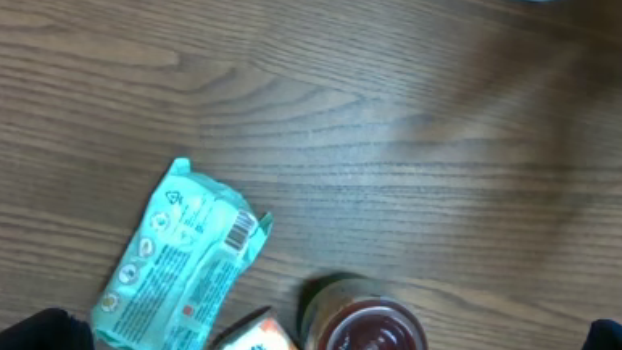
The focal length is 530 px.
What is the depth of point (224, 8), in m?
0.363
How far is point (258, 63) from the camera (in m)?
0.365
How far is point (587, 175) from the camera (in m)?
0.404
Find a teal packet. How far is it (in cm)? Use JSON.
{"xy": [202, 234], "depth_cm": 33.5}
